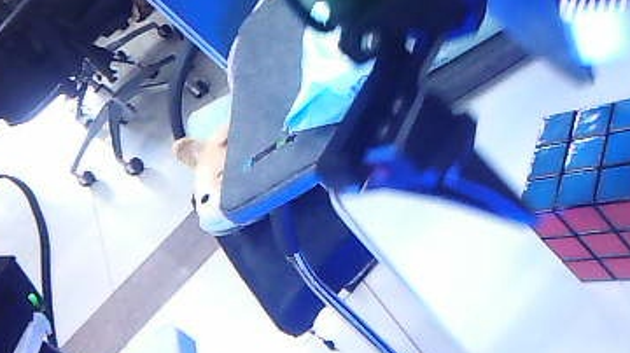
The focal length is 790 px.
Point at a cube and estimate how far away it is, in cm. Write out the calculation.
Position in the image: (618, 182)
Opposite edges: (613, 103), (620, 278)
Apparent size = sqrt((620 - 613)^2 + (278 - 103)^2) = 175 px
Actual size: about 7.8 cm
Distance from the camera = focal length * actual size / apparent size = 790 * 7.8 / 175 = 35.2 cm
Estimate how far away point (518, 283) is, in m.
0.401
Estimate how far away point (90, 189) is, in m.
3.279
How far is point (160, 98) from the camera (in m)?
3.416
